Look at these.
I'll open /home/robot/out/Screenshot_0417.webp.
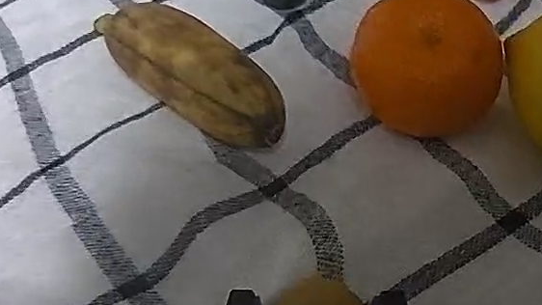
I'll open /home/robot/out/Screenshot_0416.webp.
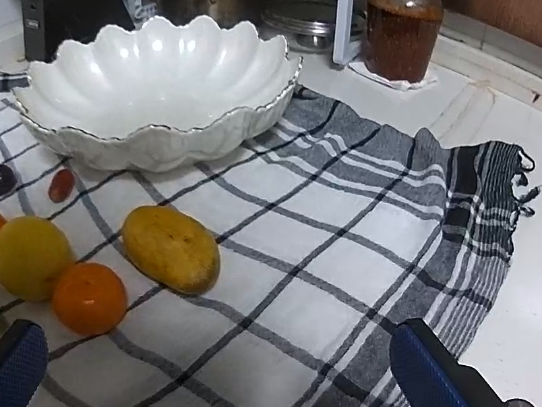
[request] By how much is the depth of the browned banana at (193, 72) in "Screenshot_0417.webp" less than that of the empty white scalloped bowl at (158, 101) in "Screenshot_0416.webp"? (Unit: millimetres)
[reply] 291
